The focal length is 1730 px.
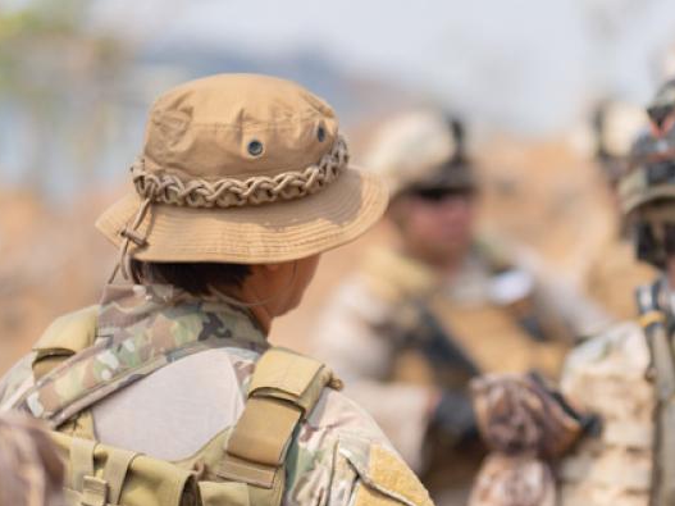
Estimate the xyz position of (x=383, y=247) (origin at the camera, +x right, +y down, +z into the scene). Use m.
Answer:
(0.19, -0.02, 7.07)

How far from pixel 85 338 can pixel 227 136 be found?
521mm

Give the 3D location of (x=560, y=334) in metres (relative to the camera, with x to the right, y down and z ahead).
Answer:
(0.94, 0.35, 7.29)

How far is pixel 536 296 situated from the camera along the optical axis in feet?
23.9

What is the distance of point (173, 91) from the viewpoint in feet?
10.4

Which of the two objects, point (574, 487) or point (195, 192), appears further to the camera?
point (574, 487)

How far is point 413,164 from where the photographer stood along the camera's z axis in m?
6.94

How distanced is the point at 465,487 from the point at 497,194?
25624 millimetres

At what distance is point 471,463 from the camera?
20.1 ft

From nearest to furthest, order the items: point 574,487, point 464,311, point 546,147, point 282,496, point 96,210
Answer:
1. point 282,496
2. point 574,487
3. point 464,311
4. point 96,210
5. point 546,147

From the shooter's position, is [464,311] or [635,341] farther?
[464,311]

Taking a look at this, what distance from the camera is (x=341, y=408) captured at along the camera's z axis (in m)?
2.94

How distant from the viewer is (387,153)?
695 centimetres

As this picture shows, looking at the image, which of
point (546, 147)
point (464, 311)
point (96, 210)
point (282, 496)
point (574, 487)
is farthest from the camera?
point (546, 147)

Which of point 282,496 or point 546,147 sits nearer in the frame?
point 282,496

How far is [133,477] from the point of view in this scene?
2935 mm

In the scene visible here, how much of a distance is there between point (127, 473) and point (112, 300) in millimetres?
478

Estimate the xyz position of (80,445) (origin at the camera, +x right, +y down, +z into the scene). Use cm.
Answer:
(-44, 33, 299)

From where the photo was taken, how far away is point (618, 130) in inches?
306

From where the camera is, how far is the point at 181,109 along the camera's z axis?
3.12 m

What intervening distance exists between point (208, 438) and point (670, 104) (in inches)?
69.1

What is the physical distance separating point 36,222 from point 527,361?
23.1 m

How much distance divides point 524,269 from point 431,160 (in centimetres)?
70
